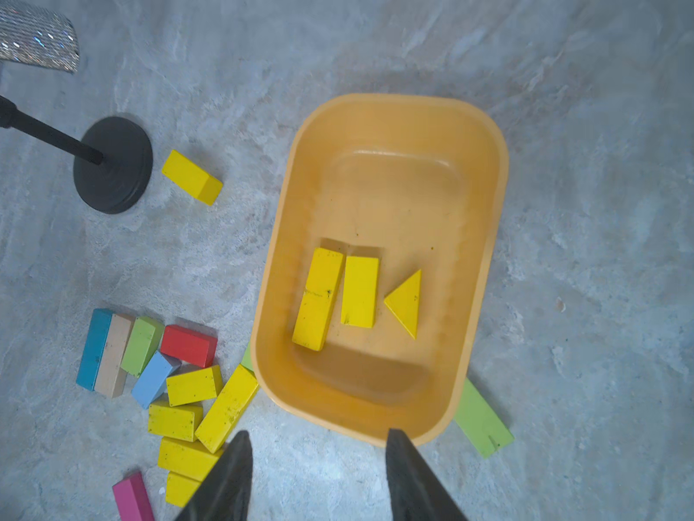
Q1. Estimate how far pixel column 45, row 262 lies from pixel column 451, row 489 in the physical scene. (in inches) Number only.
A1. 22.2

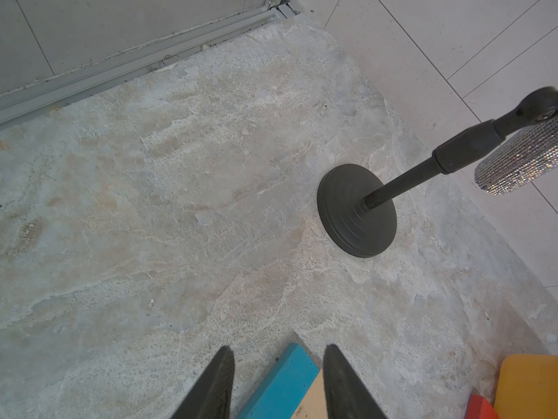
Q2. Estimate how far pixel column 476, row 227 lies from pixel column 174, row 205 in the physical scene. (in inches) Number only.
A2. 18.2

